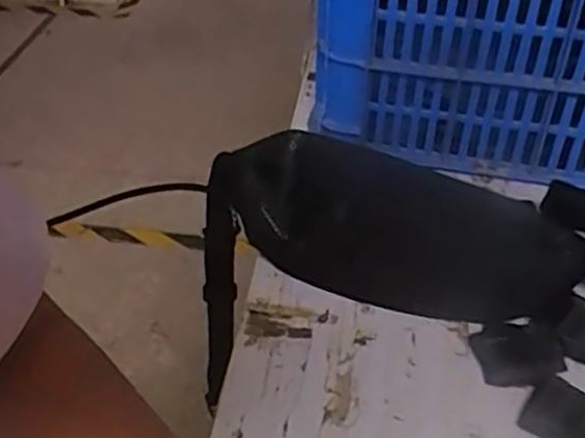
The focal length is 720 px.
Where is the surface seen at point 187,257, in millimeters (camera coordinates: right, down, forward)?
(-272, 99, 1855)

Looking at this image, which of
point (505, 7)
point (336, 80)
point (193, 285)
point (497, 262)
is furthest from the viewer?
point (193, 285)

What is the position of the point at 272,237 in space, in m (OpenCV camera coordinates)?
(-0.017, 0.015, 0.582)

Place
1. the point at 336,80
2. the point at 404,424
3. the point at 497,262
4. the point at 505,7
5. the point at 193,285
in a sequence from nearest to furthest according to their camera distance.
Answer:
1. the point at 404,424
2. the point at 497,262
3. the point at 505,7
4. the point at 336,80
5. the point at 193,285

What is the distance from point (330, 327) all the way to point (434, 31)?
285mm

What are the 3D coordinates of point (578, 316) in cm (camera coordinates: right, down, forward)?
(20.3, 6.9, 51.8)

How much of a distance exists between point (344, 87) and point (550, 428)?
1.179 ft

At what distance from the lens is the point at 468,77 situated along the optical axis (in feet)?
2.102

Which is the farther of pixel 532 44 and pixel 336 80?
pixel 336 80

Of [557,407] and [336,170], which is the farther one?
[336,170]

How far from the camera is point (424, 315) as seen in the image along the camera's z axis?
1.801 feet

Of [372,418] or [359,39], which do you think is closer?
[372,418]

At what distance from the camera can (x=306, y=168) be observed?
22.12 inches

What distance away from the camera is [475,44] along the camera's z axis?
64.2 cm

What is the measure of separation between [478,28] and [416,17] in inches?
2.16

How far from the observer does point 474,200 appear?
22.71 inches

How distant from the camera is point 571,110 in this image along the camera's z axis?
646 millimetres

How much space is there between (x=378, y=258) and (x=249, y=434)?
0.173 m

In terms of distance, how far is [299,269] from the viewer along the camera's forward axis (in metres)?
0.587

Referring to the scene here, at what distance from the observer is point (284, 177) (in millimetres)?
562

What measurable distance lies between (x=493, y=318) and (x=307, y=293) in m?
0.142

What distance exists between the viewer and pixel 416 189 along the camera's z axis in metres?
0.571

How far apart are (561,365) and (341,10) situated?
0.346 metres
